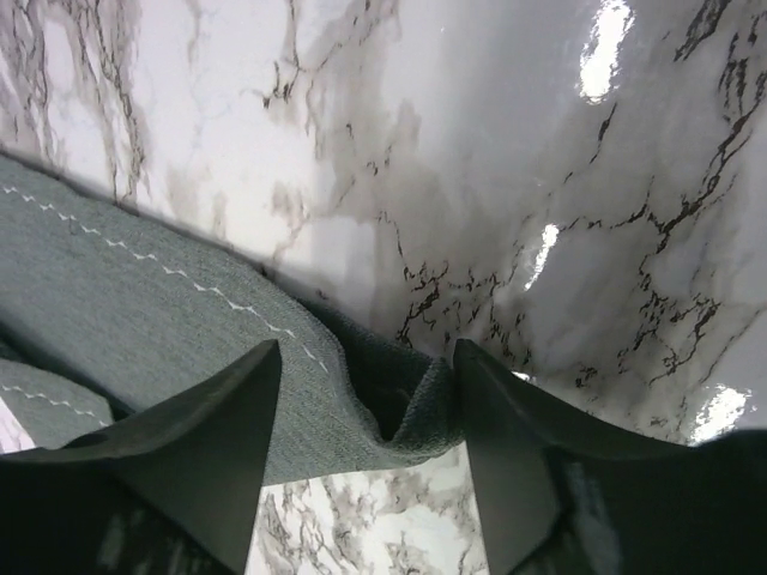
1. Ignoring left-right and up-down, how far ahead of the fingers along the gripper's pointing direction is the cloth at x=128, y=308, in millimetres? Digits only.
80
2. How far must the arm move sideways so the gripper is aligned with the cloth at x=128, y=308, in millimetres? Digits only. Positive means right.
-137
